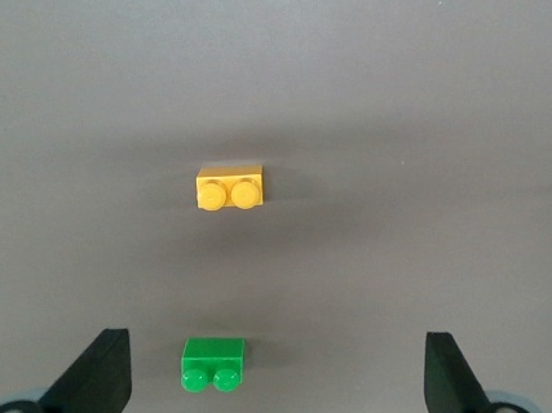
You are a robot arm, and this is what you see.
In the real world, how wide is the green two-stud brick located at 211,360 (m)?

~0.062 m

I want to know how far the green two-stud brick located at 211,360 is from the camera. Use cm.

~51.9 cm

